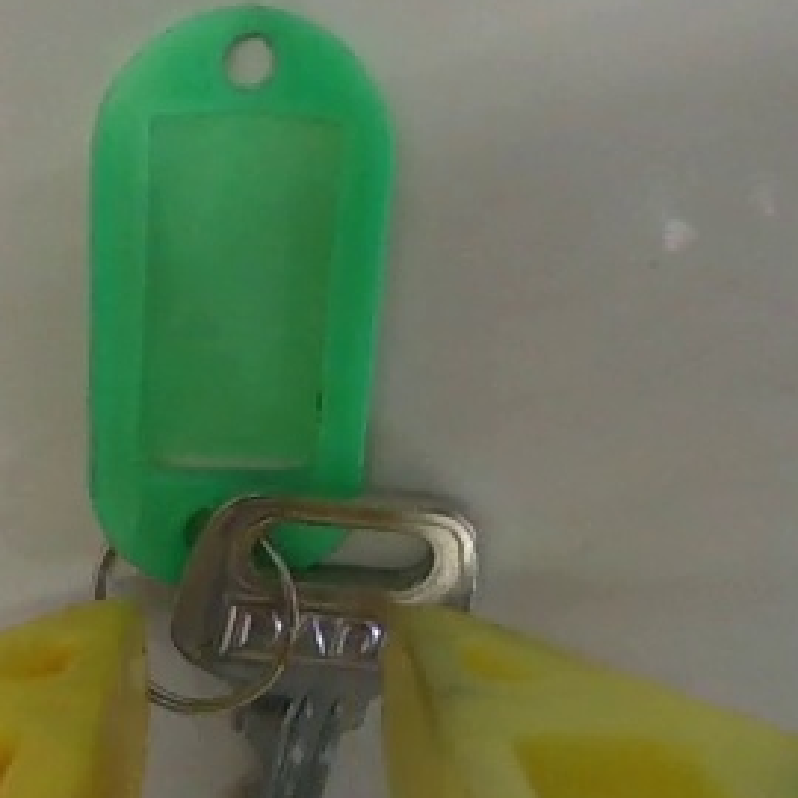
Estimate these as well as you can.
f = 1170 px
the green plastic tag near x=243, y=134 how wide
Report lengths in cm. 2.2
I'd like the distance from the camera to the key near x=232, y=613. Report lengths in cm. 9.7
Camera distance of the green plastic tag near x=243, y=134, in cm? 8.3
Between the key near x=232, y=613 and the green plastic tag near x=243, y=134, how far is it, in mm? 41
